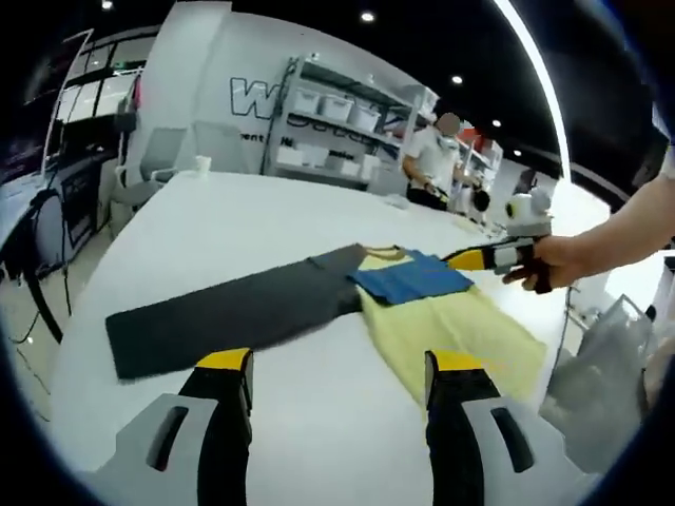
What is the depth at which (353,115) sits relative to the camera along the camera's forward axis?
2.060m

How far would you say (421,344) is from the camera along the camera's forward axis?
261 mm

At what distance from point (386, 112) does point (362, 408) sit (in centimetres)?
341.7

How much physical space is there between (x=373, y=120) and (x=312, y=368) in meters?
2.541

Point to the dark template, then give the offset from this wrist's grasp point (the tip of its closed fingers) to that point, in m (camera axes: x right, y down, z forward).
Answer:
[227,311], offset (-0.127, 0.016, 0.099)

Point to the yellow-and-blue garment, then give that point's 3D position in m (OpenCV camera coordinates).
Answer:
[438, 316], at (0.155, 0.103, 0.326)

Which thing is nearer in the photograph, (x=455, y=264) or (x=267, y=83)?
(x=455, y=264)

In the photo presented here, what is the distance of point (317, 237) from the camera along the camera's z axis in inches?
18.90

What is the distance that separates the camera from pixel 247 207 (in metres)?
0.537

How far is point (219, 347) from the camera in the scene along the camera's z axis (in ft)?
0.587

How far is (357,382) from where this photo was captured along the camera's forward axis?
193 mm

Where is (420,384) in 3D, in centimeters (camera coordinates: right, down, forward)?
(8.5, 14.3, 20.3)

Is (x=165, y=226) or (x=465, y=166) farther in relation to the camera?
(x=465, y=166)

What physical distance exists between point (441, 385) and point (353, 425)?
12.5 cm

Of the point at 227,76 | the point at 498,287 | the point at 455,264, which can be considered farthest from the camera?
the point at 227,76

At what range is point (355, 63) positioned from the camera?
7.188 ft

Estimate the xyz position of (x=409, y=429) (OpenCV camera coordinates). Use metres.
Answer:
(0.062, 0.162, 0.151)

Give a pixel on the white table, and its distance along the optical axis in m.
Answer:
(243,227), 0.426 m

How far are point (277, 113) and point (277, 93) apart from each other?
0.270 metres

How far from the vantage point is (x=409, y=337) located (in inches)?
10.51
